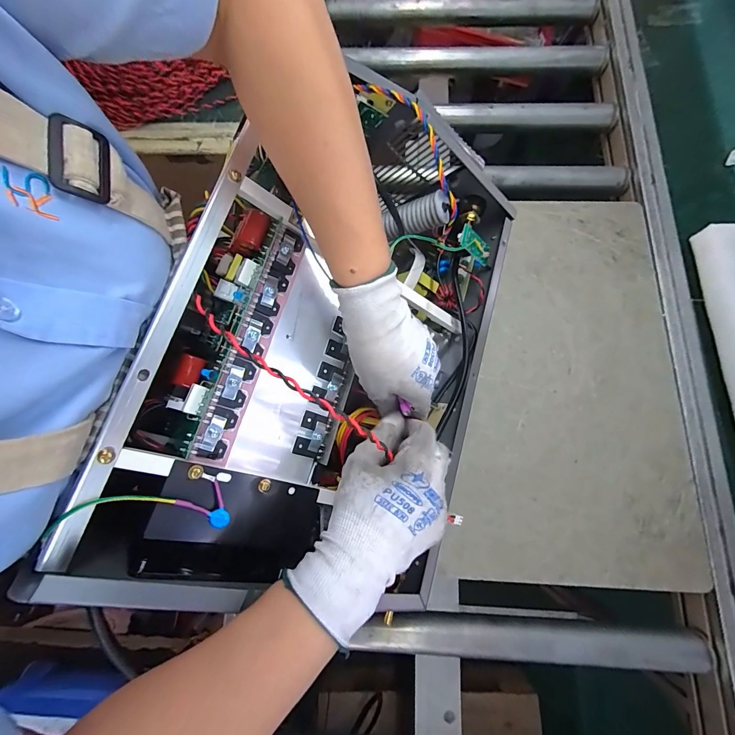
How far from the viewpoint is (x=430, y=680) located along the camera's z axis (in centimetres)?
66.5

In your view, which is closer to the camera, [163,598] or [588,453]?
[163,598]

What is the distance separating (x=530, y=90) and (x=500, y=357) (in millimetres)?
670

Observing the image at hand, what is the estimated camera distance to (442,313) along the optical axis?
1.300 ft

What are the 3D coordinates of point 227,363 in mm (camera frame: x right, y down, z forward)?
(-109, -4, 263)

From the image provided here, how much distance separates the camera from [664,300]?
55.9cm

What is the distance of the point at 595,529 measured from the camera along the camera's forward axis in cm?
47.4

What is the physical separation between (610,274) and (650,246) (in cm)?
9.9

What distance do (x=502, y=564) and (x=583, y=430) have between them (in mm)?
222

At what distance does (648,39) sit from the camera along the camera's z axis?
0.718m

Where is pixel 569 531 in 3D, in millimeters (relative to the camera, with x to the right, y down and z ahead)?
(276, 224, 474)

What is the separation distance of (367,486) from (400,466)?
28 mm

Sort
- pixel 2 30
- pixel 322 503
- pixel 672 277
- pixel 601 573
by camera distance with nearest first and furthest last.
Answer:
pixel 2 30 < pixel 322 503 < pixel 601 573 < pixel 672 277

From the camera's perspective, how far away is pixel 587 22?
78.9 cm

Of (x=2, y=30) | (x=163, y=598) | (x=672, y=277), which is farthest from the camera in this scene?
(x=672, y=277)

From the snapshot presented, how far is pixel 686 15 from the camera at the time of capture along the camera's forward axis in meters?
0.719

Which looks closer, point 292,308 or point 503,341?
point 292,308

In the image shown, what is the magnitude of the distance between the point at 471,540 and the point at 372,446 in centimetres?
30.4

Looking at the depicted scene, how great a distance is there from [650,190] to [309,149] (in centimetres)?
70.9

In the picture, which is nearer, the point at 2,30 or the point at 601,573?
the point at 2,30

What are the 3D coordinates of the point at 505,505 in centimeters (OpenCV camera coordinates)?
(19.4, 19.5, 48.7)

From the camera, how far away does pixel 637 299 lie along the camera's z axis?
1.813 feet

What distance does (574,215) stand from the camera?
58.9 cm
